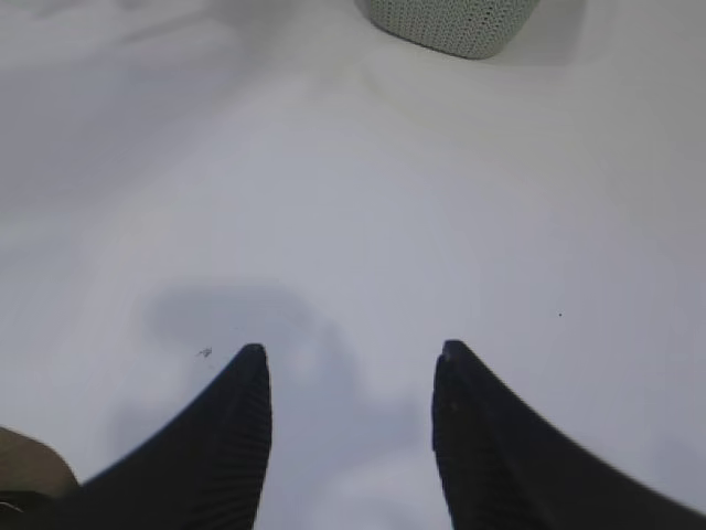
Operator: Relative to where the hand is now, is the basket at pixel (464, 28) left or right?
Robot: right
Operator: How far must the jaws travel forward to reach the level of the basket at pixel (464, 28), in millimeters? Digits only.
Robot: 348
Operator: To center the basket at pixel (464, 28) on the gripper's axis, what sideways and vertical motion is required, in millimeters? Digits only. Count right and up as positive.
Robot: (95, 51)
